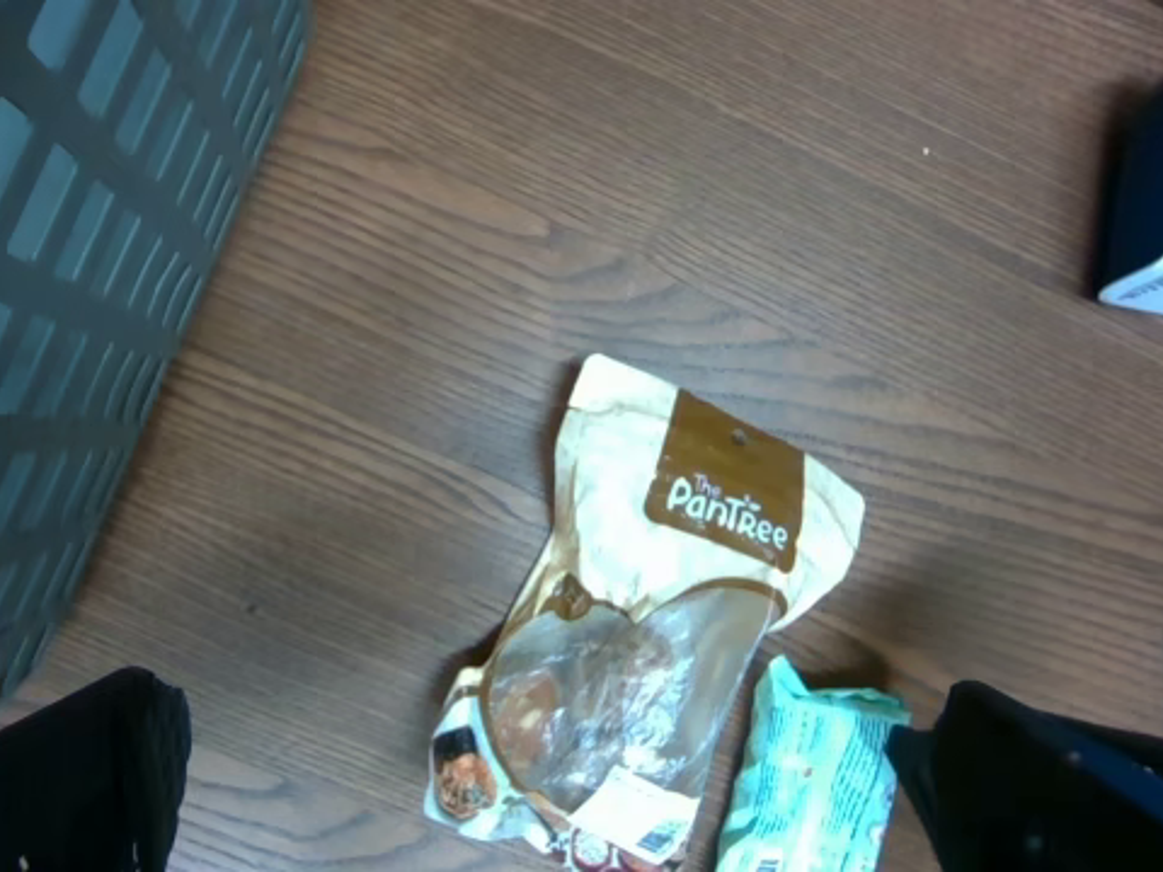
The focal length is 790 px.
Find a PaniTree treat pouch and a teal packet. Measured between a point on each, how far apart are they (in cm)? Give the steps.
PaniTree treat pouch: pixel (708, 521), depth ≈ 33.0 cm
Teal packet: pixel (817, 783), depth ≈ 35.6 cm
Gap across the image ≈ 13.4 cm
Depth gap = 35.6 − 33.0 = 2.6 cm
Straight-line distance = √(gap across the image² + depth gap²) = √(13.4² + 2.6²) = 13.6 cm
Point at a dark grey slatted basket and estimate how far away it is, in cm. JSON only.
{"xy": [20, 148], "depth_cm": 16.5}
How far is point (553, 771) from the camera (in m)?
0.327
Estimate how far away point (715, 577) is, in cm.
33.3
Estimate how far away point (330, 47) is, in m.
0.366
